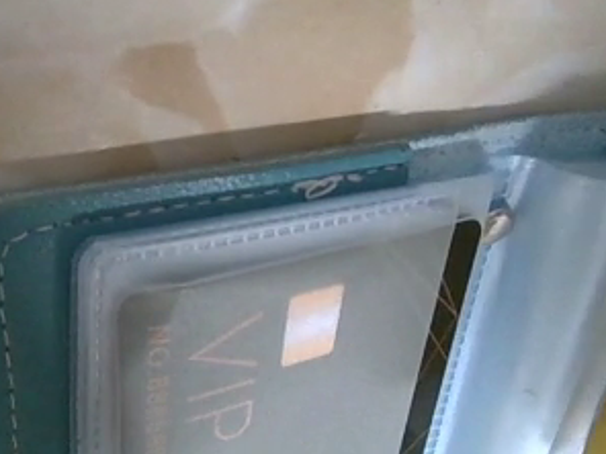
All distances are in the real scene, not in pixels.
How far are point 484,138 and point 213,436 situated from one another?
0.184 feet

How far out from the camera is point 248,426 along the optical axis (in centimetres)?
10.9

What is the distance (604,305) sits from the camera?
125mm

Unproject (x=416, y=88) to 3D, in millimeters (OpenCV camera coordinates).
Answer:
(15, -18, 111)

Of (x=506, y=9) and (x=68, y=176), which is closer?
(x=68, y=176)

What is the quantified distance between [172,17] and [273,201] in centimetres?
2.5

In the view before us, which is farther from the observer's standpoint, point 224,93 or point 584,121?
point 584,121

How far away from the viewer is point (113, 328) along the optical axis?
0.09 meters

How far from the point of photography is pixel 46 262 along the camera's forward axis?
0.09 m

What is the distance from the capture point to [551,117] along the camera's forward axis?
0.12 meters

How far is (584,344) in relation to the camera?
12.6 cm

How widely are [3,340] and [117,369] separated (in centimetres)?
1.4

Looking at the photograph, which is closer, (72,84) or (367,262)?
(72,84)

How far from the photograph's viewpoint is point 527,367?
0.426 ft

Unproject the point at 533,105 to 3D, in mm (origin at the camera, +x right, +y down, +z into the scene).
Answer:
(34, -18, 126)

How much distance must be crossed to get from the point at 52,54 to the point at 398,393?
75 mm

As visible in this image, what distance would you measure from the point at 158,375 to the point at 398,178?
40mm

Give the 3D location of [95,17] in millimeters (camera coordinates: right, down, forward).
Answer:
(-21, -21, 80)

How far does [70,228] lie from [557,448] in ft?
0.30

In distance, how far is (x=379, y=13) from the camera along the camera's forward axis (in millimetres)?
101

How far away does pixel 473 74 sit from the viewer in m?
0.12
